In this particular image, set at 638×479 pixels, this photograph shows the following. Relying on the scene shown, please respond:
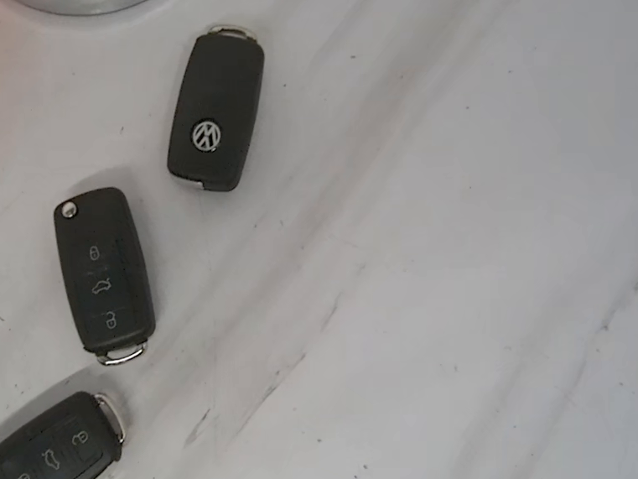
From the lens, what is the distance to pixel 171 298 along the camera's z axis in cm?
23.9

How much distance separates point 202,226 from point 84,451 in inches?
3.97

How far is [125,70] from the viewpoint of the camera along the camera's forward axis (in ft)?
0.85

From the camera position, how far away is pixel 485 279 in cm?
25.2

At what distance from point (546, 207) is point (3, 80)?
25.2 cm

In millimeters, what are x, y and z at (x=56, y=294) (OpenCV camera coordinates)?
(-118, 23, 235)

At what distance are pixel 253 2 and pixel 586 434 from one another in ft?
0.73

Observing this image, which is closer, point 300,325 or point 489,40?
point 300,325

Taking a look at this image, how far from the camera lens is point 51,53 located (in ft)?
0.85

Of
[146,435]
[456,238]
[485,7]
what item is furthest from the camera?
[485,7]

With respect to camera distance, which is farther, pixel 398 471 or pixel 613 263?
pixel 613 263

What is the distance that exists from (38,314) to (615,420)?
0.24 metres

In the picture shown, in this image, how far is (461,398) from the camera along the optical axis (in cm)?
24.1

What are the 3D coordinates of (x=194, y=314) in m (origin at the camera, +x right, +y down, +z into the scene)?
(-0.056, 0.031, 0.238)

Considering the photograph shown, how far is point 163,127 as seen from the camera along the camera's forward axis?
0.26m

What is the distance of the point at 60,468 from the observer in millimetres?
205

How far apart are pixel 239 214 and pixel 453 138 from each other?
0.10 m

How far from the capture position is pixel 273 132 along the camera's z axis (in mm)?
258

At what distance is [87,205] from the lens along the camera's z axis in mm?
229

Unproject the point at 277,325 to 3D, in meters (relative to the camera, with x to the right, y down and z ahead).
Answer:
(-0.020, 0.035, 0.240)

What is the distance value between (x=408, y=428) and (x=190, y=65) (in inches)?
6.73

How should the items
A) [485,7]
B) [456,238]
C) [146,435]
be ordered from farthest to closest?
1. [485,7]
2. [456,238]
3. [146,435]
